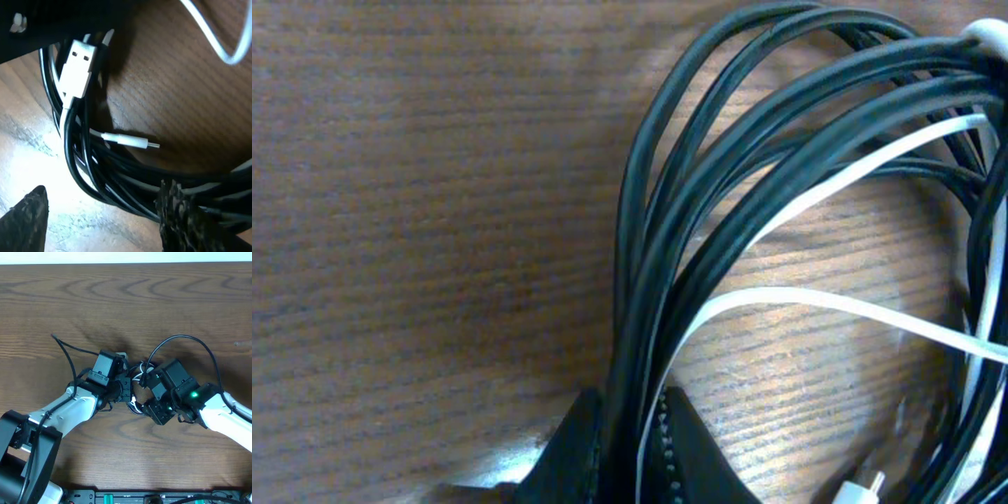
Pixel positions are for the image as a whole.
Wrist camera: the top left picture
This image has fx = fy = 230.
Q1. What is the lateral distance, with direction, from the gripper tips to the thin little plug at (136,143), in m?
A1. right 0.022 m

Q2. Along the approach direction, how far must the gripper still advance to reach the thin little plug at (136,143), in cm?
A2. 4.5 cm

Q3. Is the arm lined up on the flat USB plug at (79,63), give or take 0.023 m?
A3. no

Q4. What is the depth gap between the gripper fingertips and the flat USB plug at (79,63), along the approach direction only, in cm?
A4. 4.3 cm

